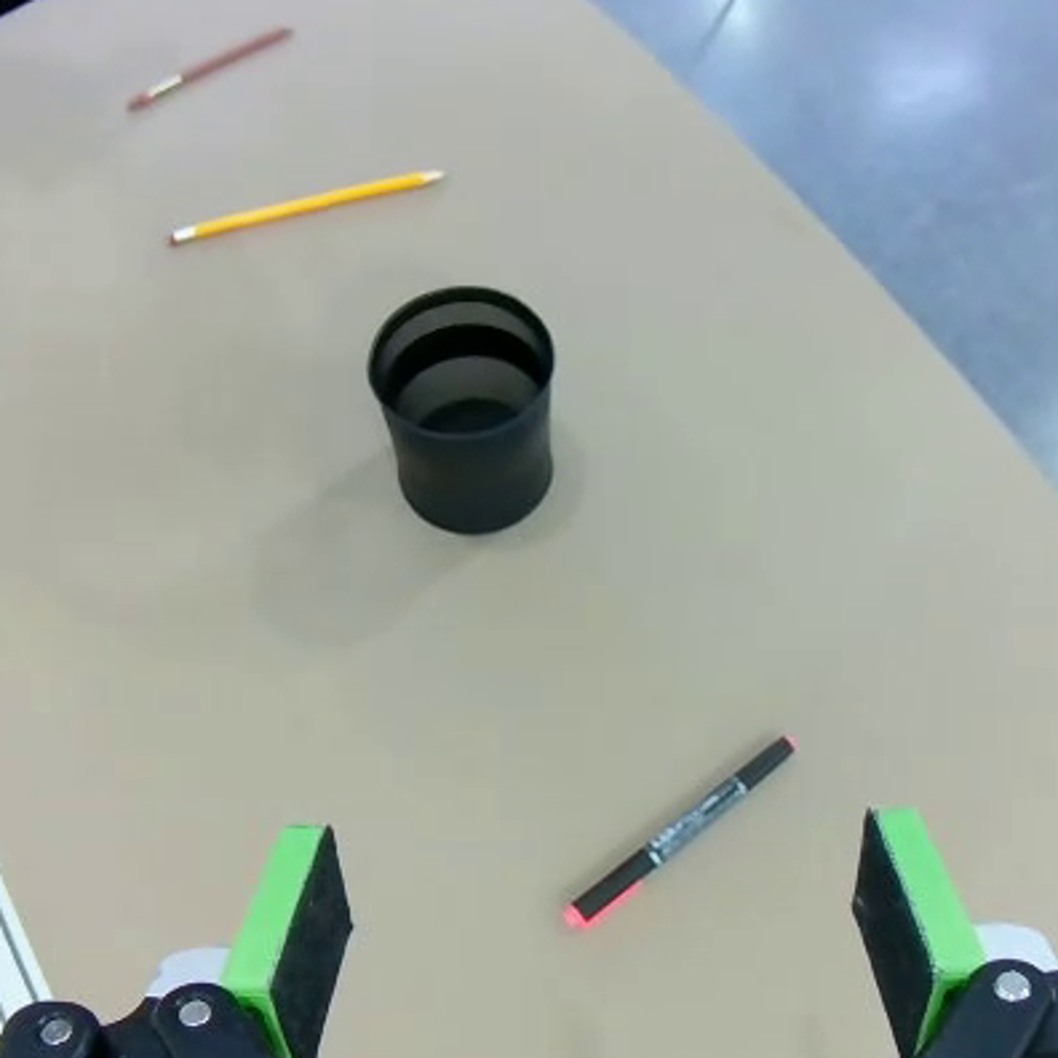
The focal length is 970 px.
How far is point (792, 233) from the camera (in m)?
0.583
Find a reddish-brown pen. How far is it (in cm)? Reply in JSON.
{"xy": [273, 36], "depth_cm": 65.3}
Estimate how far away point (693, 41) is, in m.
2.095
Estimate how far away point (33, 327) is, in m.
0.539
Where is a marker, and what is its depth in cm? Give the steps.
Location: (618, 888)
Opposite edges: (569, 925), (792, 747)
Apparent size = √((792 - 569)² + (925 - 747)²) = 285 px
Actual size ≈ 13.3 cm
Distance from the camera = focal length × actual size / apparent size = 970 × 13.3 / 285 = 45.3 cm
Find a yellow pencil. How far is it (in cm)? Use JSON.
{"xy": [410, 180], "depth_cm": 58.4}
